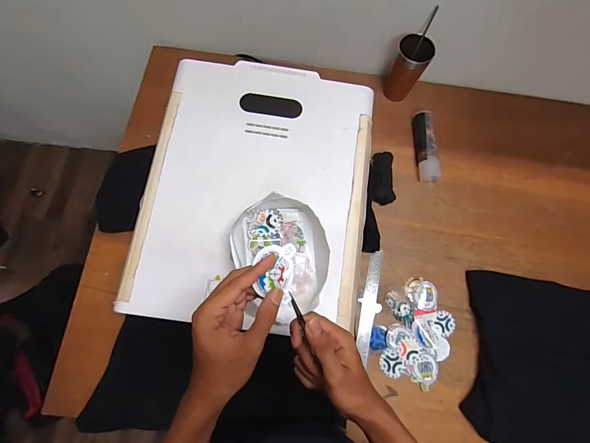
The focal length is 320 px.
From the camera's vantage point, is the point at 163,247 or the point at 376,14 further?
the point at 376,14

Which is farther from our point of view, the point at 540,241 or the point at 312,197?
the point at 540,241

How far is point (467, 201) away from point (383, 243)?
0.241 meters

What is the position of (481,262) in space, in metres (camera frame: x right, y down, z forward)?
(0.434, 0.095, 0.739)

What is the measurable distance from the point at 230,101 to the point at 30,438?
152.9 cm

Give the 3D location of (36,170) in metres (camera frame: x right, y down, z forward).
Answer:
(-1.297, -0.256, 1.602)

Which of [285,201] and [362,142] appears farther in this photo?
[362,142]

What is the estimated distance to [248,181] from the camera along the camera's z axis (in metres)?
0.590

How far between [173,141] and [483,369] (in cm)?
78.8

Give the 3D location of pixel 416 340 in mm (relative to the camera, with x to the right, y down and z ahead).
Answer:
(262, 257, 678)

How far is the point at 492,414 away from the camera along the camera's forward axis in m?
0.632

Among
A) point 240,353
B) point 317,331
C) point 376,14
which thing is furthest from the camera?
point 376,14

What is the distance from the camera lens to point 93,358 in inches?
25.17

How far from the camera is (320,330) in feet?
1.116

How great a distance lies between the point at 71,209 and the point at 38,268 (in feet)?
1.044

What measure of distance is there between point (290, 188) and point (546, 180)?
0.731m

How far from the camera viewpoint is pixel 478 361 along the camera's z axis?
68.2 centimetres

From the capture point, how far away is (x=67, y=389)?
608mm

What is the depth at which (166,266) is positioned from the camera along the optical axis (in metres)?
0.544

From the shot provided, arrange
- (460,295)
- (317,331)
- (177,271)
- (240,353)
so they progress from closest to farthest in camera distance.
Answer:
(240,353) → (317,331) → (177,271) → (460,295)

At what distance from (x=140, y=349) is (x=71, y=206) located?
136.6 centimetres

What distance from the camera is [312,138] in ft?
2.031

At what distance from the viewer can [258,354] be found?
1.022 feet
